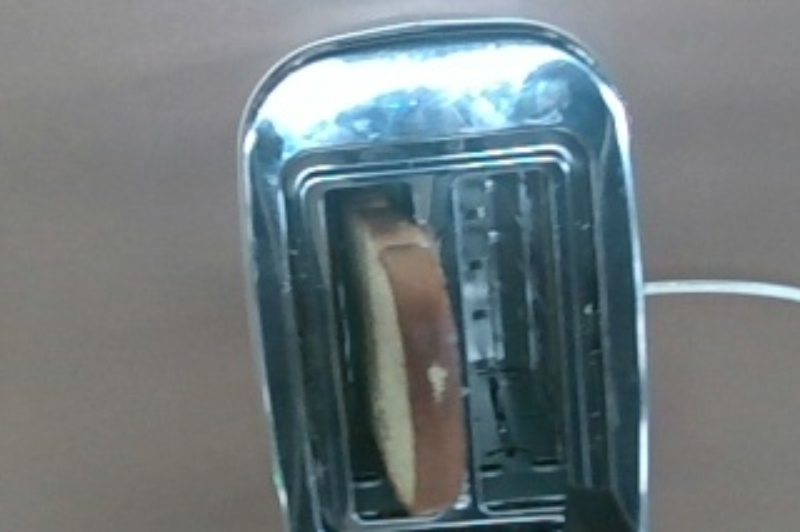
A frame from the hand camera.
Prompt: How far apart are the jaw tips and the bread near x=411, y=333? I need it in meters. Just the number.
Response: 0.169

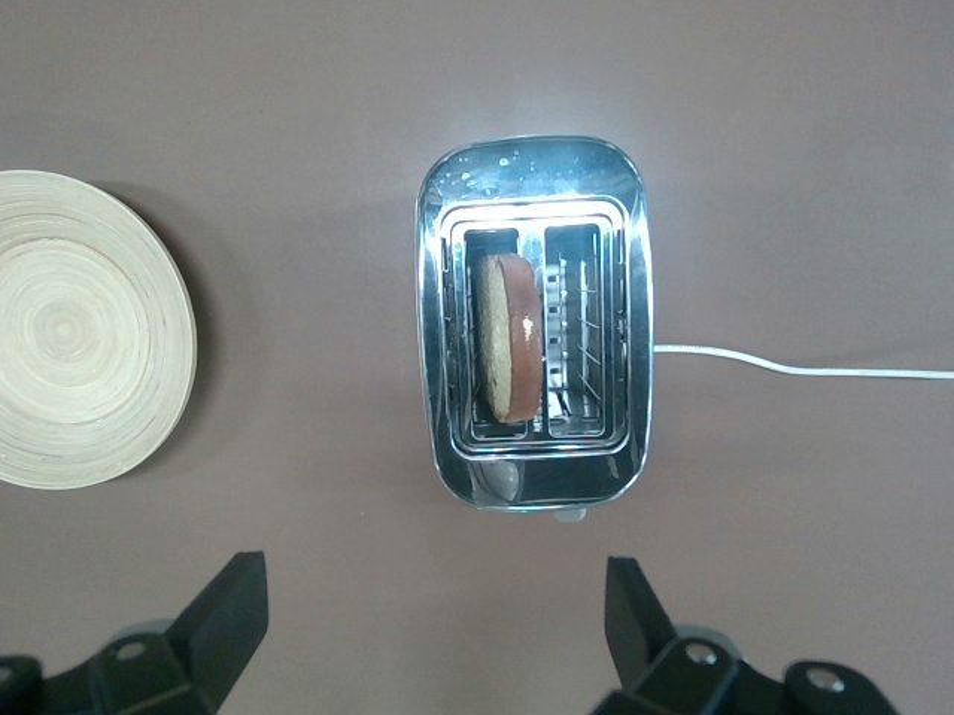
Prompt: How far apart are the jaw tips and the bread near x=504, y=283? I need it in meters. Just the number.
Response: 0.200

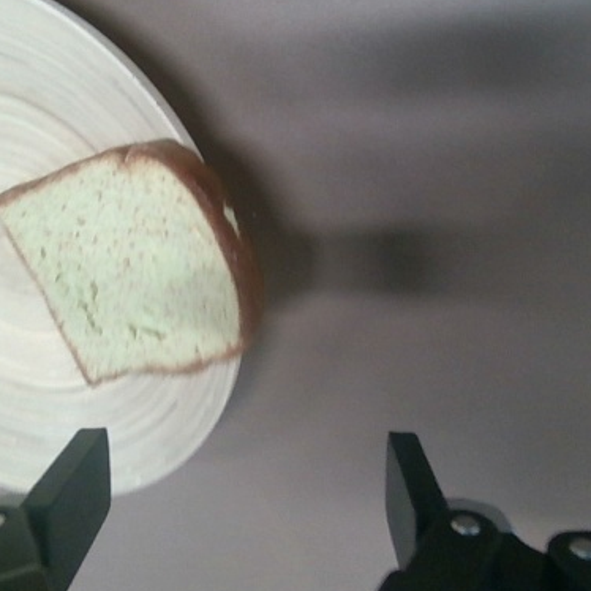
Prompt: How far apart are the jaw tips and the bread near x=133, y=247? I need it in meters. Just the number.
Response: 0.144

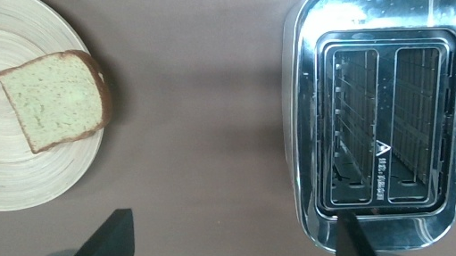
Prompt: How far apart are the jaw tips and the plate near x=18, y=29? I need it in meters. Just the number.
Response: 0.437

